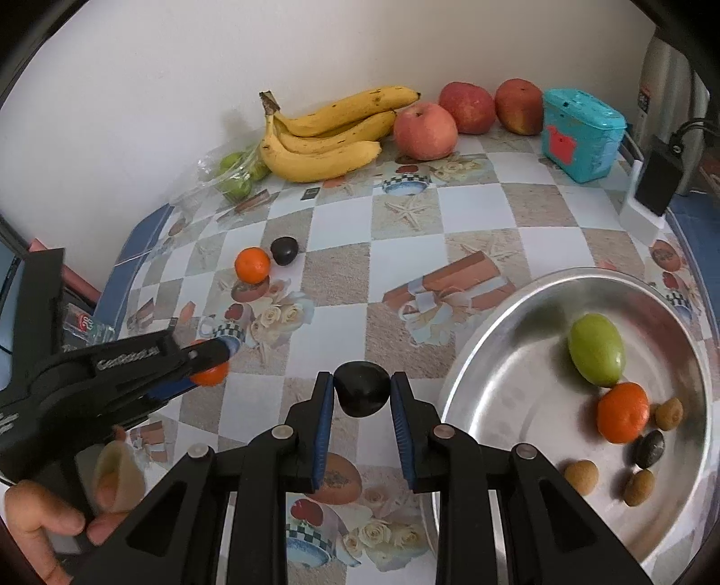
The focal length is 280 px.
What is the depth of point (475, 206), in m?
0.228
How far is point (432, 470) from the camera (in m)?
0.065
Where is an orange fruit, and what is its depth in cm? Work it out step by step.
Location: (251, 263)
Endpoints: (252, 247), (252, 284)
Apparent size = 284 - 247 = 37 px
Actual size: about 3.6 cm
Distance from the camera = focal length * actual size / apparent size = 280 * 3.6 / 37 = 27.2 cm
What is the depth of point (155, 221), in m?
0.502
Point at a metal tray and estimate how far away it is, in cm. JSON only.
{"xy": [513, 386], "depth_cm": 15.7}
